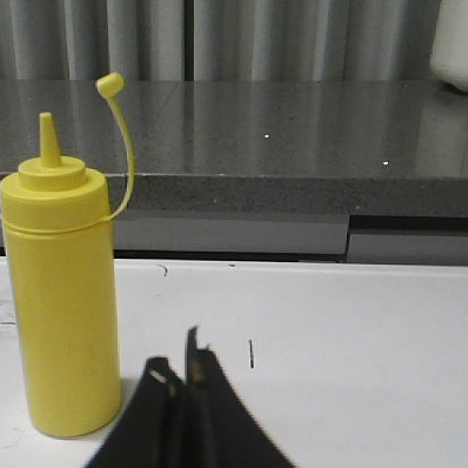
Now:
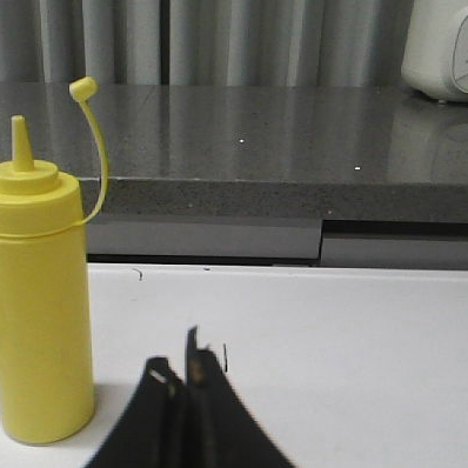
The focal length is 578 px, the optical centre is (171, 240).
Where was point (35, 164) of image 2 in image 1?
[63, 160]
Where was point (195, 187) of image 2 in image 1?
[220, 183]
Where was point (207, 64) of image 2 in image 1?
[231, 59]
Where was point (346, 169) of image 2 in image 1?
[373, 164]
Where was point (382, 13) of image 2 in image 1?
[410, 5]
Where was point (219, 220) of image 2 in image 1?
[244, 216]
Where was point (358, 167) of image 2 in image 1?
[386, 162]
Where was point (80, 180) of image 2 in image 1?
[106, 176]
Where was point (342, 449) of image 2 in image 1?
[371, 447]
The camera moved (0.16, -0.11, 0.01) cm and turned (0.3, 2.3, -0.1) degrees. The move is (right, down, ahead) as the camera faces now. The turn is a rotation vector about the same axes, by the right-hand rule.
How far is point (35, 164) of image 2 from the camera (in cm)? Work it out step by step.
Match in image 1: (63, 160)
Lens distortion: small
Corrected for the turn = (63, 160) rotated by (-0.3, -2.3, 0.1) degrees = (39, 162)
Shift in x = 39 − 35 = 4 px, too small to triangulate
Depth ≈ 33.6 cm
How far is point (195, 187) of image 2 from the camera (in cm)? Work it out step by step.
Match in image 1: (220, 183)
Lens distortion: small
Corrected for the turn = (220, 183) rotated by (-0.3, -2.3, 0.1) degrees = (197, 186)
Shift in x = 197 − 195 = 2 px, too small to triangulate
Depth ≈ 57.0 cm
